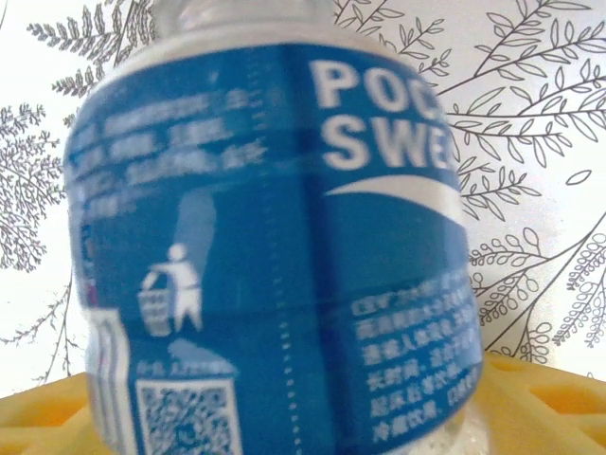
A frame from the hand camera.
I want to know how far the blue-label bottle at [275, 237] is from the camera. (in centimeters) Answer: Roughly 5.7 centimeters from the viewpoint.
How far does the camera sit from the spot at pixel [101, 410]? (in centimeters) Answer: Estimated at 6.1 centimeters.
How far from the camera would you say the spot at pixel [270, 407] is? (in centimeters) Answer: Depth: 5.4 centimeters.
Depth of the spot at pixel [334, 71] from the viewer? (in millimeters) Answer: Around 63 millimeters.
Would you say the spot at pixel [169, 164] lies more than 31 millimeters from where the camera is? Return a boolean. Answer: True
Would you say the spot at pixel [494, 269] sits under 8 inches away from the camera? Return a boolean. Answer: True
